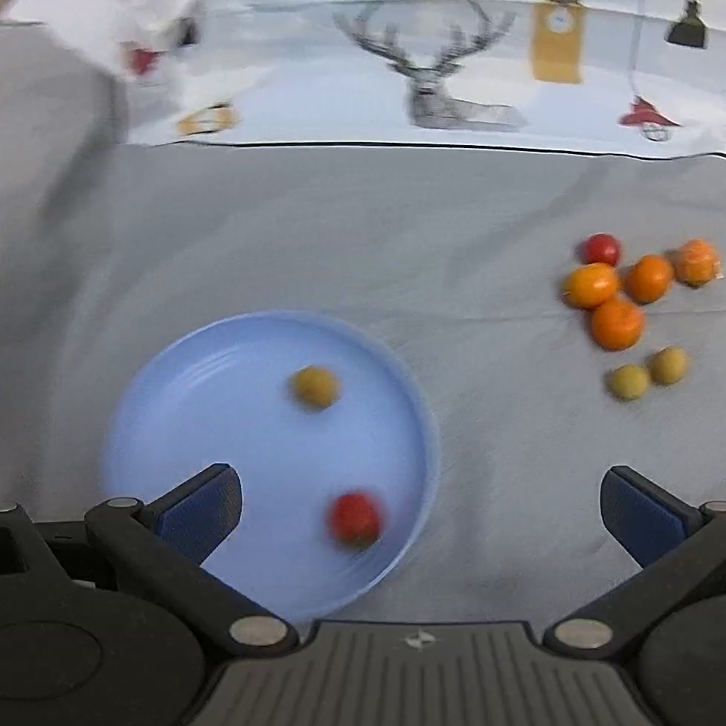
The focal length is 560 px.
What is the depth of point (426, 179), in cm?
46.8
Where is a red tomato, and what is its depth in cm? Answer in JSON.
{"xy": [355, 517], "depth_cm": 27.7}
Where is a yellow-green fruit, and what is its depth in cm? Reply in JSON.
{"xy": [315, 387], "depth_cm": 32.6}
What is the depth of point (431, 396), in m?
0.35
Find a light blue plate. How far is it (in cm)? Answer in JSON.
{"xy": [173, 405], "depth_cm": 31.6}
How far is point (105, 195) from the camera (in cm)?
40.0
